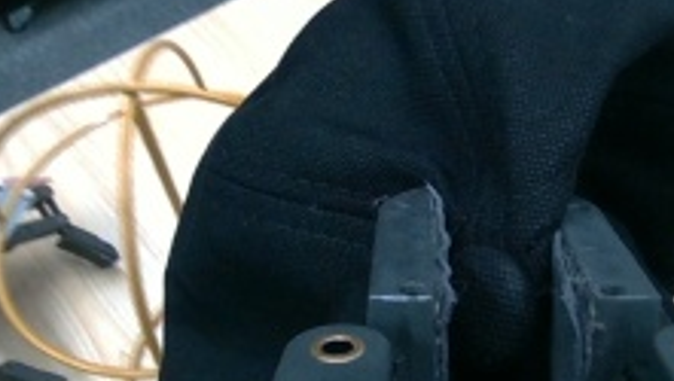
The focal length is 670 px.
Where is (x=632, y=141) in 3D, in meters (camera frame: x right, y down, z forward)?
(0.074, -0.012, 0.157)

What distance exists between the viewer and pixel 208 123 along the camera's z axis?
59.8cm

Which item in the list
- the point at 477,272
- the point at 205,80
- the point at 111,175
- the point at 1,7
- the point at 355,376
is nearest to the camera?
the point at 355,376

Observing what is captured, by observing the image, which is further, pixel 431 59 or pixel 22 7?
pixel 22 7

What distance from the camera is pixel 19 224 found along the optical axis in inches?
18.14

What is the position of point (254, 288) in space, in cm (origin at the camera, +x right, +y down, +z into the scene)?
(-1.5, 1.9, 13.0)

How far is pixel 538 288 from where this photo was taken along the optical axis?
9.0 centimetres

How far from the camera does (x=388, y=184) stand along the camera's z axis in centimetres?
11.3

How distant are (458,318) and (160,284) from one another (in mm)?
437

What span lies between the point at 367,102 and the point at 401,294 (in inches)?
2.07

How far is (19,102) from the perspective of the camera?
153.6 cm

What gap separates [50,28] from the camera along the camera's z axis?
168.5 cm

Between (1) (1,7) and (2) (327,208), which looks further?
(1) (1,7)

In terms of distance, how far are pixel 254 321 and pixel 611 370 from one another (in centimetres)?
7.7

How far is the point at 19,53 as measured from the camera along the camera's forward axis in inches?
64.40

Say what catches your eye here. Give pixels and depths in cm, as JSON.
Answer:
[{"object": "cap", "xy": [468, 126], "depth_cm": 10.7}]

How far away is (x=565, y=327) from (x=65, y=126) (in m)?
0.600

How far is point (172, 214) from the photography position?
0.542 meters
